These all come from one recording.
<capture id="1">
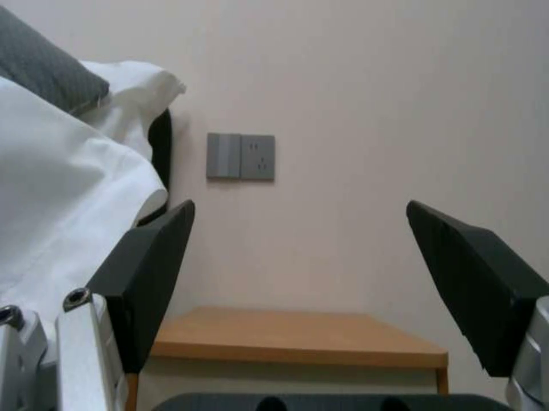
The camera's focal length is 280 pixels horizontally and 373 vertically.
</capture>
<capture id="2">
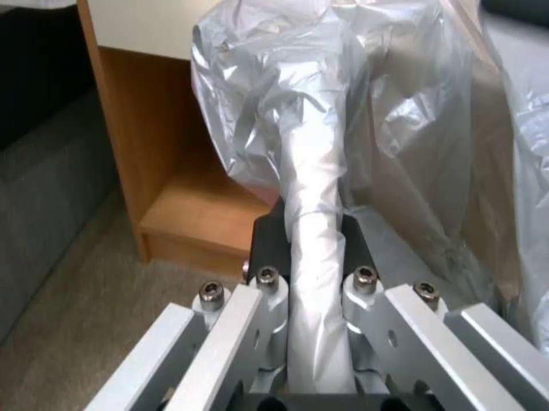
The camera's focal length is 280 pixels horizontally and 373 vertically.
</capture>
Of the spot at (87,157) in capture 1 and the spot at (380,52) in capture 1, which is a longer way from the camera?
the spot at (380,52) in capture 1
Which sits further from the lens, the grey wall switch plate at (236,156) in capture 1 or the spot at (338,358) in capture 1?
the grey wall switch plate at (236,156) in capture 1
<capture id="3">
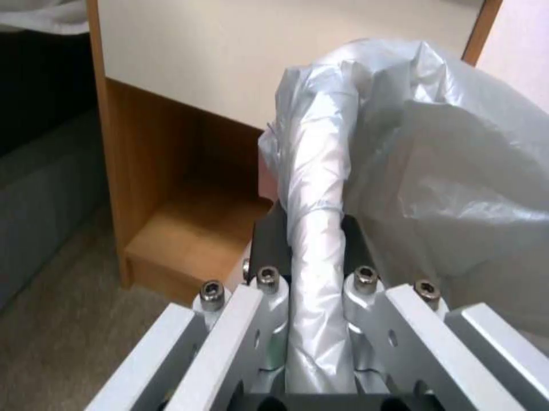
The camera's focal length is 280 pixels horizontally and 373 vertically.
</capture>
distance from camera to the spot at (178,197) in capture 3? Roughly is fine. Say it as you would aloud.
twenty-three inches
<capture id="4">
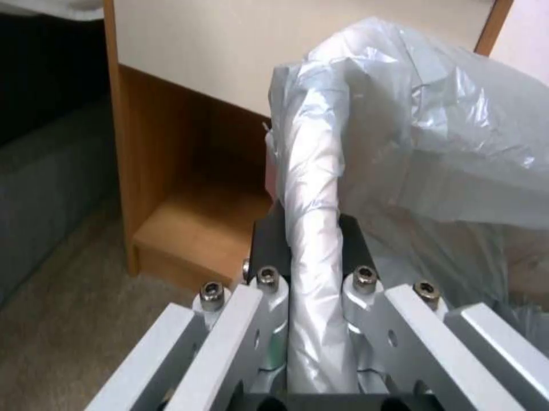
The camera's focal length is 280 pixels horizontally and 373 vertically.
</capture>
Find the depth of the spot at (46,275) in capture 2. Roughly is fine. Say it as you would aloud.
eighteen inches
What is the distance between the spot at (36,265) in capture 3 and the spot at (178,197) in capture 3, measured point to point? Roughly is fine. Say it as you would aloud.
ten inches
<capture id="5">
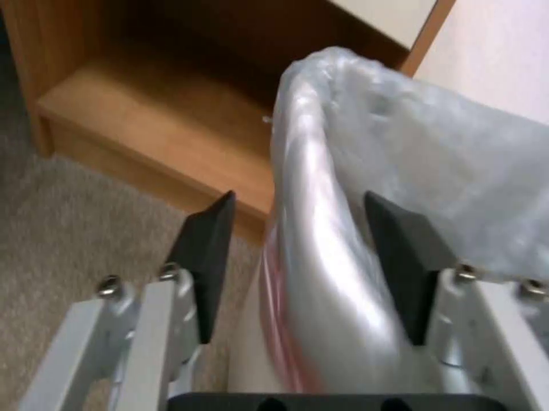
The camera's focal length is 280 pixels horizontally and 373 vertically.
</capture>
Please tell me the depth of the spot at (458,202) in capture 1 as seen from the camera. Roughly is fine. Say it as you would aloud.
twenty-nine inches
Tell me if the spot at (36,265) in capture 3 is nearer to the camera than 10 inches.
no
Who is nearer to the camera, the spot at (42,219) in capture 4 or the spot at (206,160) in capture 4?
the spot at (42,219) in capture 4
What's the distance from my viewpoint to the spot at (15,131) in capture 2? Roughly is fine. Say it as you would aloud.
fourteen inches
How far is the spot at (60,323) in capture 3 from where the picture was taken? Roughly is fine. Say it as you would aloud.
seventeen inches
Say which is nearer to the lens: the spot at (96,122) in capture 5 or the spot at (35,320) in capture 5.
the spot at (35,320) in capture 5
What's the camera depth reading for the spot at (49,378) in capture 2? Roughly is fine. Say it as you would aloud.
fifteen inches
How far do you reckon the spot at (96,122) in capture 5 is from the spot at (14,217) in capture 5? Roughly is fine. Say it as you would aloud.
five inches
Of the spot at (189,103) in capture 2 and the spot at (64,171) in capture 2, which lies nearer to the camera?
the spot at (64,171) in capture 2
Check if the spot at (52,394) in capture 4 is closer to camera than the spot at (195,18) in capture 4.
no
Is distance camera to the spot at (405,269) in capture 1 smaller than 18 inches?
no
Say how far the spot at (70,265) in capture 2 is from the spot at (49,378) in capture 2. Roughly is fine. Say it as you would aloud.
six inches
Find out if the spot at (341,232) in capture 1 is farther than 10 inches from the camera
yes
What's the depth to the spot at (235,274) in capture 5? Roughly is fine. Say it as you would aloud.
sixteen inches
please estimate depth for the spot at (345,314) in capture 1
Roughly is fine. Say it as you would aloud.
twenty-seven inches
